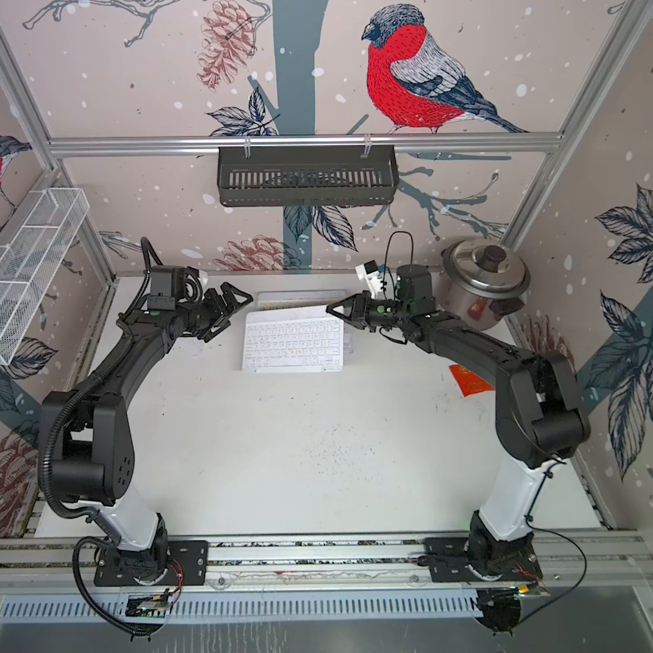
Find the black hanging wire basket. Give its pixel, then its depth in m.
(325, 174), 1.078 m
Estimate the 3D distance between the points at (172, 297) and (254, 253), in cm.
53.8
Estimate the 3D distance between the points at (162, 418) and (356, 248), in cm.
72.8
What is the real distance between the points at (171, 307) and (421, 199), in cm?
75.4
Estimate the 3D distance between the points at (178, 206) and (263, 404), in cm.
57.2
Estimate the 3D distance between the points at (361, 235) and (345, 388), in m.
0.461
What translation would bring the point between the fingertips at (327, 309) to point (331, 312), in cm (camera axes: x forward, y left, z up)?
-1.5, -0.7, -0.7
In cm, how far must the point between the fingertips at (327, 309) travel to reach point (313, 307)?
3.1
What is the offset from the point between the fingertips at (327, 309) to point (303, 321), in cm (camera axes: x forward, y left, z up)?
0.9, 5.3, -2.8
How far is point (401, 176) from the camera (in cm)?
104.4
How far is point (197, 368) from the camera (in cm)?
104.0
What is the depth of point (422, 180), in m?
1.050
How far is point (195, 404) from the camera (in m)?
0.970
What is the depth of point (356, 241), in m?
1.206
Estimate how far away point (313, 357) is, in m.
0.886
